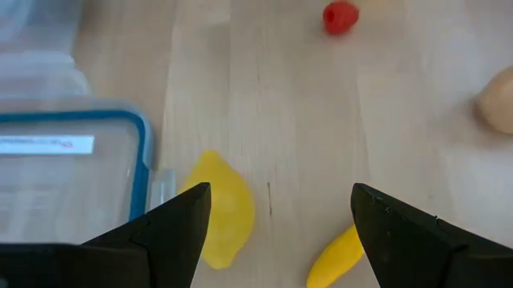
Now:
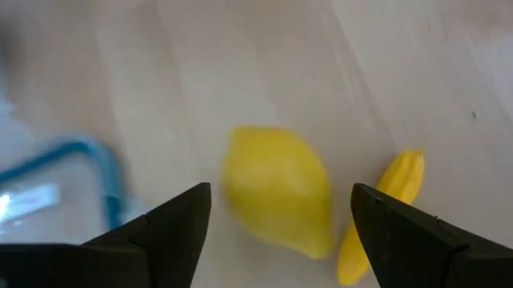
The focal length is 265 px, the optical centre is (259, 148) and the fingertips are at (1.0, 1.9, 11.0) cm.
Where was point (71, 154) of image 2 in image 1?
[118, 118]
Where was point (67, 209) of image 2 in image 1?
[97, 164]
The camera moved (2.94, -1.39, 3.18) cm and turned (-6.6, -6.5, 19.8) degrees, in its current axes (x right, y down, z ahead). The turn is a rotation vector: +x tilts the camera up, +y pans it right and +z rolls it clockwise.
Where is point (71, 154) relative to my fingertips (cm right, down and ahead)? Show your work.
Match in image 1: (118, 118)
Lens distortion: small
With the camera's turn undone = (118, 118) rotated by (6.6, 6.5, -19.8) degrees = (146, 132)
Shift in x = 146 − 71 = 75 px
Pixels from centre = 146 − 259 = -113 px
Depth = (focal length × move right − pixels from centre × move ahead) ÷ shift = (265 × 2.94 − (-113) × 3.18) ÷ 75 = (779.1 − (-359.34)) ÷ 75 = 1138.44 ÷ 75 = 15.2 cm
Right of the camera = (x − centre x) × depth ÷ focal length = (71 − 259) × 15.2 ÷ 265 = -10.8 cm
Down from the camera = (y − centre y) × depth ÷ focal length = (154 − 148) × 15.2 ÷ 265 = 0.3 cm
Offset = (right, down, depth) − fingertips = (-10.8, 0.3, 15.2) − (1.0, 1.9, 11.0) = (-11.8, -1.6, 4.2) cm
Between the fingers? no
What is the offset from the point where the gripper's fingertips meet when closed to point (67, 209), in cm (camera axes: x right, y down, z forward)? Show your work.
Match in image 1: (97, 164)
Lens distortion: small
With the camera's turn undone = (97, 164) rotated by (6.6, 6.5, -19.8) degrees = (145, 179)
Shift in x = 145 − 67 = 78 px
Pixels from centre = 145 − 259 = -114 px
Depth = (focal length × move right − pixels from centre × move ahead) ÷ shift = (265 × 2.94 − (-114) × 3.18) ÷ 78 = (779.1 − (-362.52)) ÷ 78 = 1141.62 ÷ 78 = 14.6 cm
Right of the camera = (x − centre x) × depth ÷ focal length = (67 − 259) × 14.6 ÷ 265 = -10.6 cm
Down from the camera = (y − centre y) × depth ÷ focal length = (209 − 148) × 14.6 ÷ 265 = 3.4 cm
Offset = (right, down, depth) − fingertips = (-10.6, 3.4, 14.6) − (1.0, 1.9, 11.0) = (-11.6, 1.5, 3.6) cm
Between the fingers? no
